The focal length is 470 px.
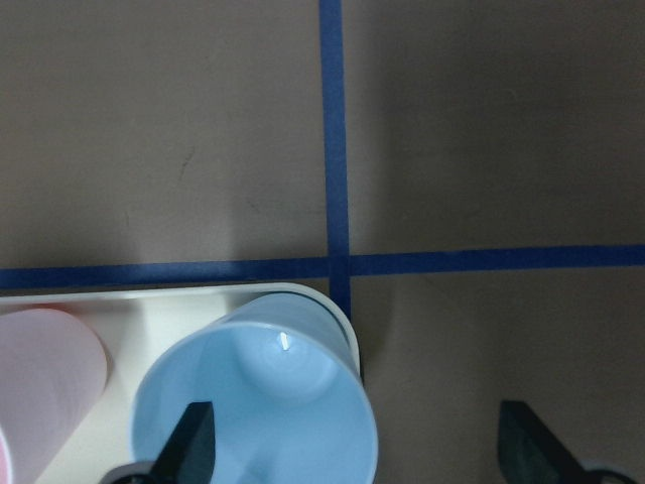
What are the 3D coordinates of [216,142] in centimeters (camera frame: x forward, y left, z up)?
(21.4, 5.0, 4.6)

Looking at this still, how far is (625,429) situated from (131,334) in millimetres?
243

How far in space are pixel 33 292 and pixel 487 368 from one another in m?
0.222

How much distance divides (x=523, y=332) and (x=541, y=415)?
0.043m

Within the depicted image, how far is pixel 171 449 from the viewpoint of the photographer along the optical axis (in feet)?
0.382

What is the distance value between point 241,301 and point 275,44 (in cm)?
11.8

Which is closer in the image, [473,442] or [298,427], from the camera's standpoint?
[298,427]

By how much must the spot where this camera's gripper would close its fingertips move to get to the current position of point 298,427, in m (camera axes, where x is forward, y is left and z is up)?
(0.044, 0.024, -0.022)

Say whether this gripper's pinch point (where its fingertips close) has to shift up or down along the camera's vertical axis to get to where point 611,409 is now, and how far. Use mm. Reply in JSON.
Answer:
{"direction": "down", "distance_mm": 22}

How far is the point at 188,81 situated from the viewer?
21.1 centimetres

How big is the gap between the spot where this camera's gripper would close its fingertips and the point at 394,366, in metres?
0.068

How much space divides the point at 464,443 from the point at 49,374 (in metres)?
0.187

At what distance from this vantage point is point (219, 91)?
0.211 meters

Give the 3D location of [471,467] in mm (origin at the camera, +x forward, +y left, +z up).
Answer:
(231, -72, -110)

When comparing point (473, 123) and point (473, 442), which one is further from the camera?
point (473, 442)

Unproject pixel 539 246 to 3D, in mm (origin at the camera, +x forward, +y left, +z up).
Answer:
(214, -99, -1)

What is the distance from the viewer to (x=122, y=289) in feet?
0.739

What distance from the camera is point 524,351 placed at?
22.1 centimetres

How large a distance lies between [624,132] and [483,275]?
0.288 feet

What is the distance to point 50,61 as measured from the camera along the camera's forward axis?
8.33 inches

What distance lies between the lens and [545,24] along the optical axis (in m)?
0.201

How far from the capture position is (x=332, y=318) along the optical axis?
0.210 m

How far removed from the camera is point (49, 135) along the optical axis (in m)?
0.216

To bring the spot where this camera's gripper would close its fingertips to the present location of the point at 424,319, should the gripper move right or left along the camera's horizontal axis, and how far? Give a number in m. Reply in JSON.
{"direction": "right", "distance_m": 0.035}
